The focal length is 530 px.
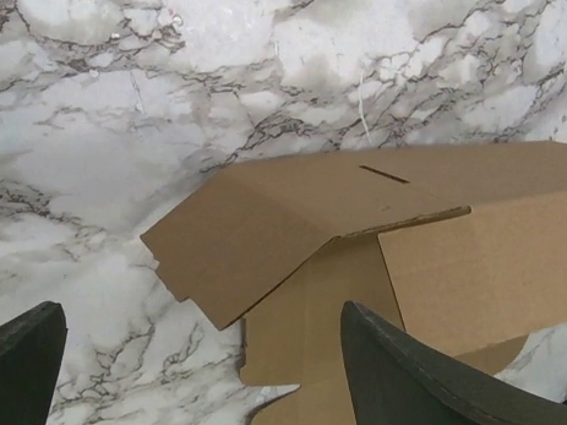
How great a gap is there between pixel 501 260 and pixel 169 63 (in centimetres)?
15.5

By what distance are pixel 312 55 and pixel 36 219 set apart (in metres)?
0.155

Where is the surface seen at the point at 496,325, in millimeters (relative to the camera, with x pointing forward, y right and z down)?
(192, 74, 40)

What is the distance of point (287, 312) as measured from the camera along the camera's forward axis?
0.295 meters

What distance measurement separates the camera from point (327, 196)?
0.686ft

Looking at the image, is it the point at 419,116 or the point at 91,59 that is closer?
the point at 91,59

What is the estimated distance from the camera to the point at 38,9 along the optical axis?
19.5 centimetres

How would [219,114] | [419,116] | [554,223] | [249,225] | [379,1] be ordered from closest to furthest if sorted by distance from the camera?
[249,225], [554,223], [219,114], [379,1], [419,116]

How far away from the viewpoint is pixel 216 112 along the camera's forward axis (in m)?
0.247

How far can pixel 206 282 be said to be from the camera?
18.8 centimetres

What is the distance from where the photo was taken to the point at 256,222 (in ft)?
0.643

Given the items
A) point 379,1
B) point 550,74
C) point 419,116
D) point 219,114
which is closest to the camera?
point 219,114

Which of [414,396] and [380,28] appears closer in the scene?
[414,396]

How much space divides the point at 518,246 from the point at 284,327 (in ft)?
0.439

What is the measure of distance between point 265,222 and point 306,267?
0.361 feet

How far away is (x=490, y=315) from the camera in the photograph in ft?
0.630

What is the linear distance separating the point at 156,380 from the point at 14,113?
141mm

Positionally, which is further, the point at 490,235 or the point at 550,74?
the point at 550,74

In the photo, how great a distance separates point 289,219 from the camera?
0.186 metres

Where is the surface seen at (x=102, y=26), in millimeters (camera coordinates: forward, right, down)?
(210, -73, -74)

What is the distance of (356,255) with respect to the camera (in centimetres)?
31.6

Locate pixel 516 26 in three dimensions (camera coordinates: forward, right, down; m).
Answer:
(0.362, 0.147, -0.118)

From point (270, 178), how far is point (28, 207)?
101 mm
